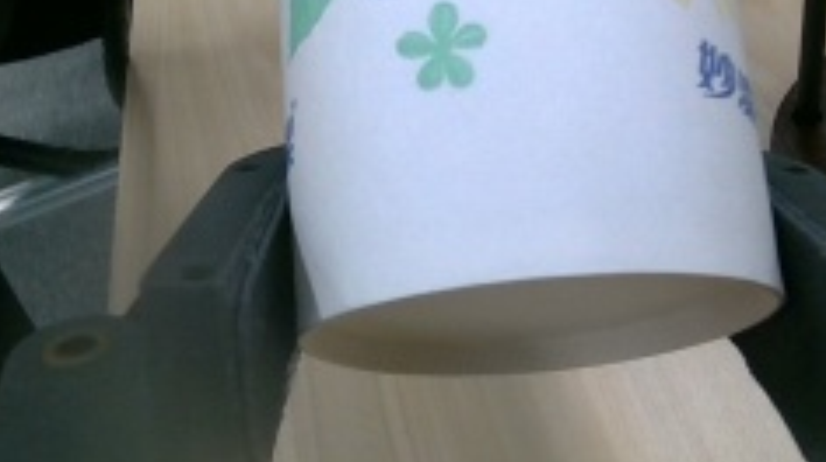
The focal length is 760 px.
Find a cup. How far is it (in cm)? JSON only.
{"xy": [526, 187], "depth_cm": 6.3}
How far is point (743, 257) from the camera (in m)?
0.068
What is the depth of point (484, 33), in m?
0.065
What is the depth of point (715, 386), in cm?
18.6
